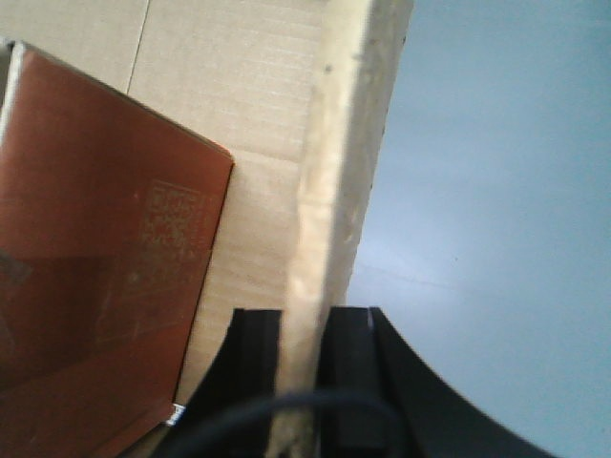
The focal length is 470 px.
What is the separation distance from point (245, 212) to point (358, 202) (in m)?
0.147

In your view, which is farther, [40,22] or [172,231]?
[40,22]

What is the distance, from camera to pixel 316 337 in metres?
0.095

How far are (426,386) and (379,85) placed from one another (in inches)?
3.02

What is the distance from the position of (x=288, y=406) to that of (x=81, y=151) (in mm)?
123

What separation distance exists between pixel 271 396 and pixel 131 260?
13.9 cm

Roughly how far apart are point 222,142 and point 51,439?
168mm

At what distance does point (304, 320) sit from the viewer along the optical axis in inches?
3.69

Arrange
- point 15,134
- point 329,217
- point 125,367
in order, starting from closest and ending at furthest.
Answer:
1. point 329,217
2. point 15,134
3. point 125,367

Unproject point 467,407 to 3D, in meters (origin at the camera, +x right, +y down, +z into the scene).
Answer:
(0.025, 0.030, 0.074)

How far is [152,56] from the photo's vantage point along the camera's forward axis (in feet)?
0.942

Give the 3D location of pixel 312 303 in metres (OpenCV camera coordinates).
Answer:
(0.002, 0.018, 0.094)

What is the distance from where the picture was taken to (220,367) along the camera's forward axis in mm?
92

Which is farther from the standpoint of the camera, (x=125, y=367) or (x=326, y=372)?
(x=125, y=367)

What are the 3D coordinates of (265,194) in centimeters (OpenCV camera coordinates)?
(-2.3, -1.1, 27.4)

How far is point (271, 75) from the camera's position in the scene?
27.6cm

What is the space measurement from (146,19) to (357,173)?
23.1 centimetres

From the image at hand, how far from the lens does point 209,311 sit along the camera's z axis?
27.5 centimetres

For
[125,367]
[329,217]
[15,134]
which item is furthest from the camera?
[125,367]

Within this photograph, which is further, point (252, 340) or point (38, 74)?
point (38, 74)

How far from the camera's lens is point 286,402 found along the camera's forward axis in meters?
0.088

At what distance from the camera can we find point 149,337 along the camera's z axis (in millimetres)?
239

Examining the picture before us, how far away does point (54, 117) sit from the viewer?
155mm
